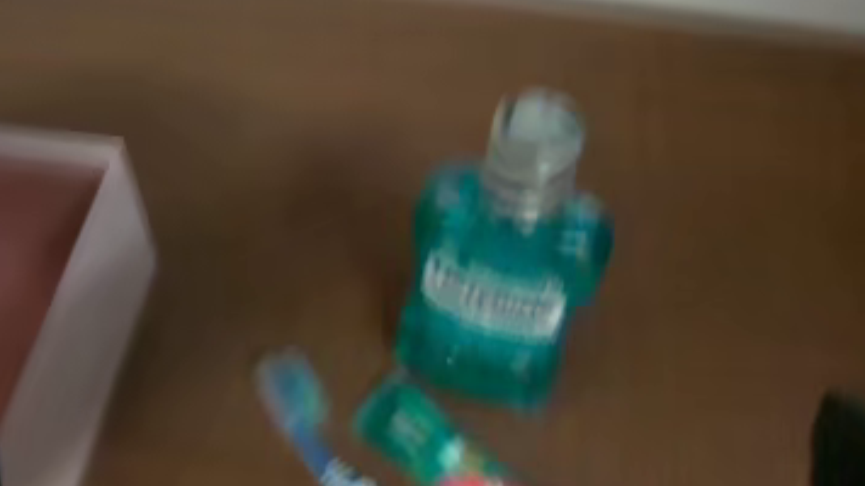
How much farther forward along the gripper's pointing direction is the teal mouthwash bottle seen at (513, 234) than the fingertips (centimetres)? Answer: 17.9cm.
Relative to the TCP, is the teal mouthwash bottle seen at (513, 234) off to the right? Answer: Yes.
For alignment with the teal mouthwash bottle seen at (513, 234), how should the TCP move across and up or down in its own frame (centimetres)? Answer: 5.0cm to the right, 7.4cm down.
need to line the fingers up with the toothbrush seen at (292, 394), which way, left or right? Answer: Left.
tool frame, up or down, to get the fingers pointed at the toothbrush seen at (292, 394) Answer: Down.
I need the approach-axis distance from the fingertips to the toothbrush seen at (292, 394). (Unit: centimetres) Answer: 22.4cm.
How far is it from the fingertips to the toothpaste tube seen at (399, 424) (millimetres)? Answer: 11mm.
